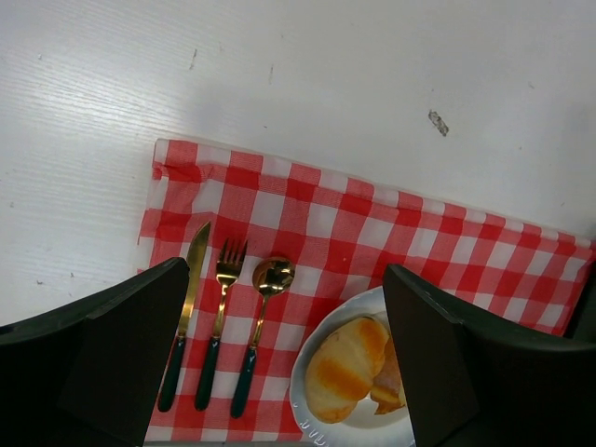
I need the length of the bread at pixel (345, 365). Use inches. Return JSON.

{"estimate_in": 4.0}

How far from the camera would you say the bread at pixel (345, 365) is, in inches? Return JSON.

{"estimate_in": 12.1}

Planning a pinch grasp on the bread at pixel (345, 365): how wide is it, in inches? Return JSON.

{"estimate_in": 2.1}

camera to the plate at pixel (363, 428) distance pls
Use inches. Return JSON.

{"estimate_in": 15.8}

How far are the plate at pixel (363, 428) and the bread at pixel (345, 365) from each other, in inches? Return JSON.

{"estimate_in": 5.7}

